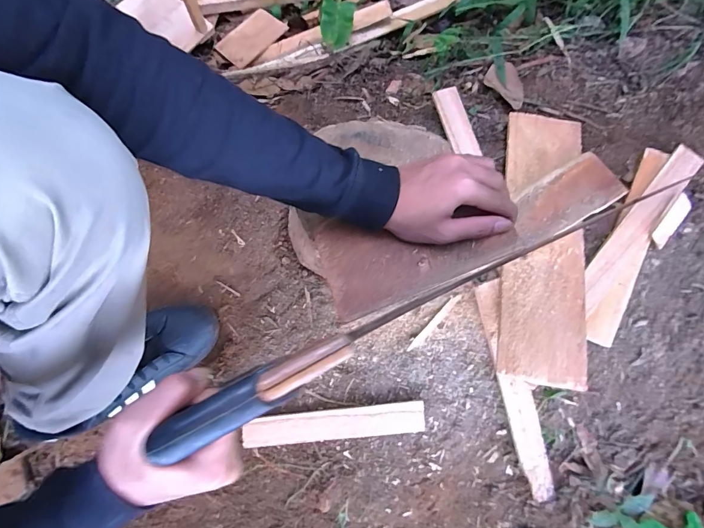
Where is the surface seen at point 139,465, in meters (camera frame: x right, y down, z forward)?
(-0.132, 0.125, 0.230)

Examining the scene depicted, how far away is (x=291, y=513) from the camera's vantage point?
1.768 ft

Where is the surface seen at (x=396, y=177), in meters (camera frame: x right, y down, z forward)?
(0.042, -0.083, 0.362)

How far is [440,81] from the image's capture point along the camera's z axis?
69.4cm

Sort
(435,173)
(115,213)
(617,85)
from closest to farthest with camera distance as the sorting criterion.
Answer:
(115,213)
(435,173)
(617,85)

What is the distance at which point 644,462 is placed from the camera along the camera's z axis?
0.57 meters

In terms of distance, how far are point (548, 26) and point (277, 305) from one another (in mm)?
671

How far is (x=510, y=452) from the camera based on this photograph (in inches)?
21.53

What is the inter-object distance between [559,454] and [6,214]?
26.59 inches

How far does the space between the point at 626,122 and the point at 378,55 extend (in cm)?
49.5

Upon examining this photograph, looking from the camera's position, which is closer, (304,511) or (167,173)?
(304,511)

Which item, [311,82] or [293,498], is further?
[311,82]

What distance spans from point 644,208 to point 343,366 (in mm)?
463

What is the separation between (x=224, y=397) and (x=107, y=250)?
117 millimetres

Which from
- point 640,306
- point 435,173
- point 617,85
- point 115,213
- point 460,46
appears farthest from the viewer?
point 460,46

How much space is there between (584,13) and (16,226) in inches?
33.34

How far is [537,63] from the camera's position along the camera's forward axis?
641mm

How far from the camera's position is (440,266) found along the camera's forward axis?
1.211 feet

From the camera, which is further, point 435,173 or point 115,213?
point 435,173

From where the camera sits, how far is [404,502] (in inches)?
20.74

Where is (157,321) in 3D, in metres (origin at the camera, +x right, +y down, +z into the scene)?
(-0.274, 0.080, 0.521)

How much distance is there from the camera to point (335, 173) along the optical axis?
0.32 m

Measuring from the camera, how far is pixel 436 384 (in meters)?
0.51
